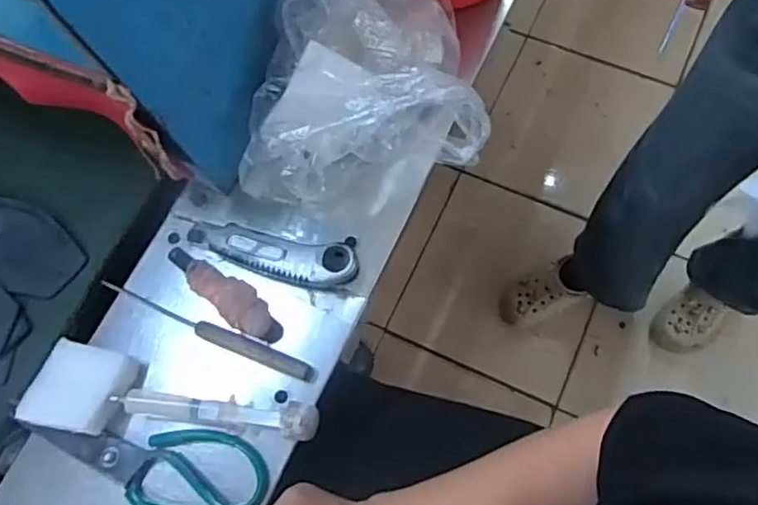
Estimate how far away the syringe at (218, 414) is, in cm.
49.6
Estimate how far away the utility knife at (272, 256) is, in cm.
54.3
